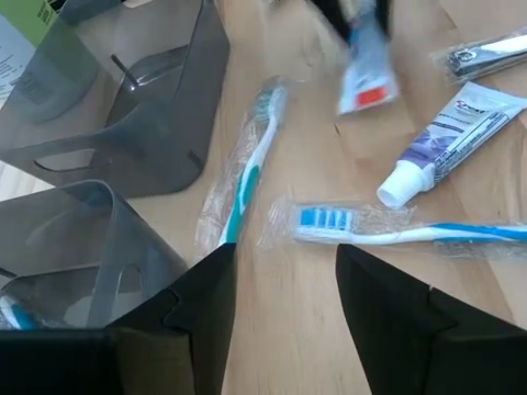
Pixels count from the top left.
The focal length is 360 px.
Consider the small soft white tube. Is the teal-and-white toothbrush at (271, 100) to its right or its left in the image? left
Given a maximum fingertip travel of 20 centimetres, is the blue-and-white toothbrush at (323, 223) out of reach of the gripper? nope
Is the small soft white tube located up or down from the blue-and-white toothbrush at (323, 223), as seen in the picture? up
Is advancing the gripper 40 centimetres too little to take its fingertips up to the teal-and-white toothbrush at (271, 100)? nope
